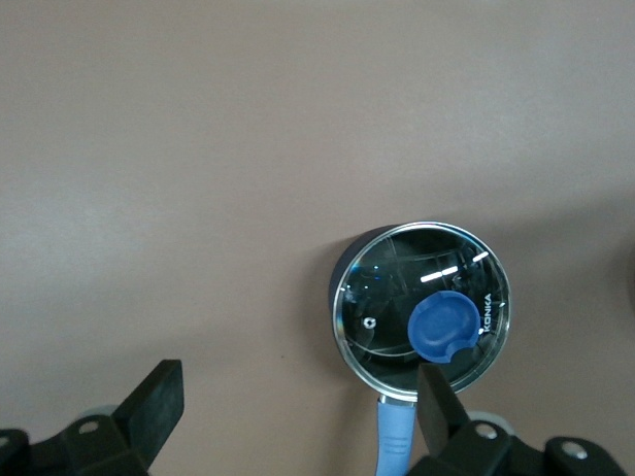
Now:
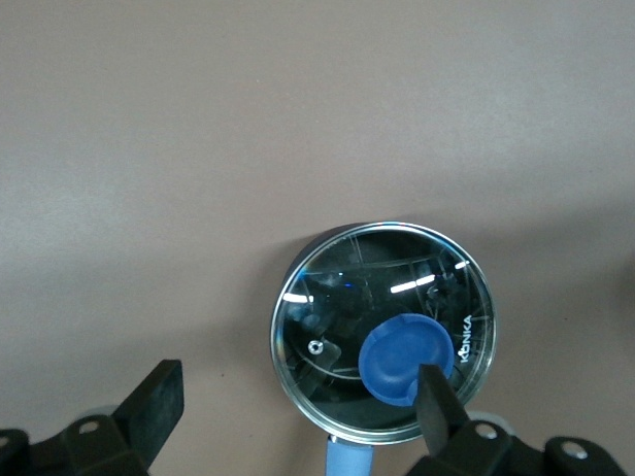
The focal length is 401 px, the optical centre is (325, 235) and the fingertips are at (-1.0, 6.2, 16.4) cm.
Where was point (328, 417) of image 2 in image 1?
[380, 382]
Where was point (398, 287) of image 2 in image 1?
[426, 277]
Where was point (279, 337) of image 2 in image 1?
[339, 317]
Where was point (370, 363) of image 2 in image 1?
[416, 330]
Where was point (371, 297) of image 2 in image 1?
[405, 285]
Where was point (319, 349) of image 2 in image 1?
[372, 324]
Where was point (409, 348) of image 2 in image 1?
[445, 319]
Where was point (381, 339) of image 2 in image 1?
[425, 311]
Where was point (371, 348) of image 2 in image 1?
[417, 319]
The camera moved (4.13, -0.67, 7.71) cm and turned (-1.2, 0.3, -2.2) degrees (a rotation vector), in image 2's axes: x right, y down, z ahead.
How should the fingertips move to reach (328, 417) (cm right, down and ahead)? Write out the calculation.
Same point in image 1: (380, 382)
Lens distortion: small
Corrected for the turn = (380, 382) rotated by (1.2, -0.3, 2.2) degrees = (372, 374)
Shift in x = 372 - 328 = 44 px
Pixels from centre = 372 - 325 = 47 px
Depth = (focal length × move right - pixels from centre × move ahead) / shift = (401 × 4.13 - 47 × 7.71) / 44 = (1656.13 - 362.37) / 44 = 1293.76 / 44 = 29.4 cm
Right of the camera = (x - centre x) × depth / focal length = (328 - 325) × 29.4 / 401 = 0.2 cm
Down from the camera = (y - centre y) × depth / focal length = (417 - 235) × 29.4 / 401 = 13.3 cm
From the fingertips = (right, down, depth) - fingertips = (0.2, 13.3, 29.4) - (-1.0, 6.2, 16.4) = (1.2, 7.1, 13.0) cm
Between the fingers? no
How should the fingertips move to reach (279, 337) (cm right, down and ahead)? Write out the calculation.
Same point in image 1: (339, 317)
Lens distortion: small
Corrected for the turn = (339, 317) rotated by (1.2, -0.3, 2.2) degrees = (334, 309)
Shift in x = 334 - 279 = 55 px
Pixels from centre = 334 - 325 = 9 px
Depth = (focal length × move right - pixels from centre × move ahead) / shift = (401 × 4.13 - 9 × 7.71) / 55 = (1656.13 - 69.39) / 55 = 1586.74 / 55 = 28.8 cm
Right of the camera = (x - centre x) × depth / focal length = (279 - 325) × 28.8 / 401 = -3.3 cm
Down from the camera = (y - centre y) × depth / focal length = (337 - 235) × 28.8 / 401 = 7.3 cm
From the fingertips = (right, down, depth) - fingertips = (-3.3, 7.3, 28.8) - (-1.0, 6.2, 16.4) = (-2.3, 1.1, 12.4) cm
Between the fingers? no
